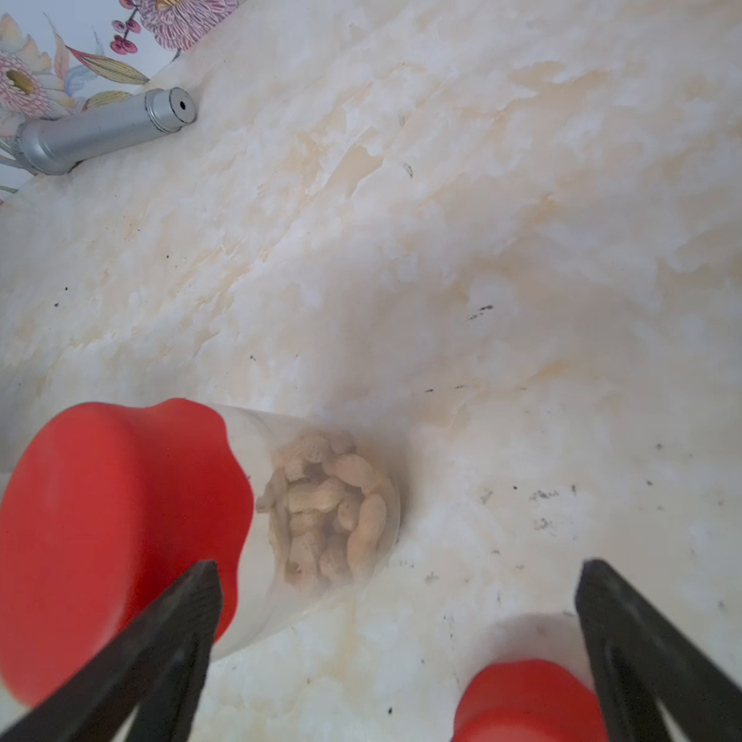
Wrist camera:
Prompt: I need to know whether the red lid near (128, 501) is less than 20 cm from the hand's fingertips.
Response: yes

